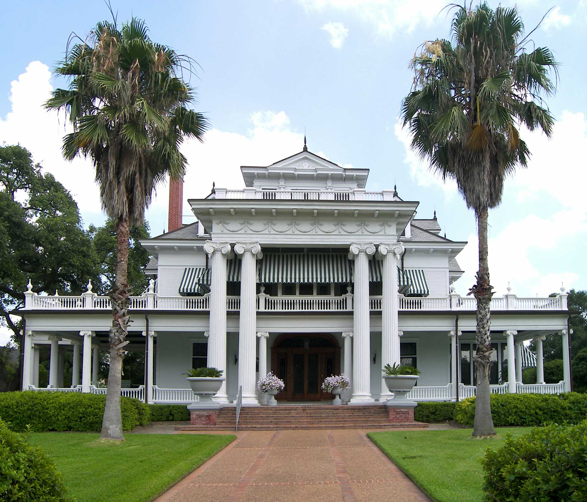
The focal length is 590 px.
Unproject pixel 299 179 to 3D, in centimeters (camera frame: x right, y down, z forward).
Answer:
(32, -409, 3359)

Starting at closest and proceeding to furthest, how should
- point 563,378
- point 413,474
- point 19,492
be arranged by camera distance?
1. point 19,492
2. point 413,474
3. point 563,378

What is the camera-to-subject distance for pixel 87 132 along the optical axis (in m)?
19.0

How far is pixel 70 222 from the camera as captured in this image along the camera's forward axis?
38.2m

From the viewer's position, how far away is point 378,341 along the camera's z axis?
31.9 meters

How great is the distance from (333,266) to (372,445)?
13574 mm

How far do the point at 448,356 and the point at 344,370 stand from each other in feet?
20.8

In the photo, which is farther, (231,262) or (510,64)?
(231,262)

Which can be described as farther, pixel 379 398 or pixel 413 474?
pixel 379 398

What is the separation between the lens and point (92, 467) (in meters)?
13.2

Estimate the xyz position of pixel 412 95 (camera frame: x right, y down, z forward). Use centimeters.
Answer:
(436, -572, 2159)

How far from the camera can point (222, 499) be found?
1064 cm

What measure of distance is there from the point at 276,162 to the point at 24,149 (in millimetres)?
17920

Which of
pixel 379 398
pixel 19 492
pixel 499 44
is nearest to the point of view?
pixel 19 492

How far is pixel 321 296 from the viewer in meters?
31.1

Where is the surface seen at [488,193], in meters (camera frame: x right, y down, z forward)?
(6.71, -1.96, 20.22)

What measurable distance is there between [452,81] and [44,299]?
72.8 ft

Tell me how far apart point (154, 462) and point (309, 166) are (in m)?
22.4

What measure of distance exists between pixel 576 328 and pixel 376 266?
103ft

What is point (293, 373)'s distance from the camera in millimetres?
32281

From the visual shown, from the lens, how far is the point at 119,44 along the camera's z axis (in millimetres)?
19562

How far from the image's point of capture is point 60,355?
1516 inches

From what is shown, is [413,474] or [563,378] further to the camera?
[563,378]
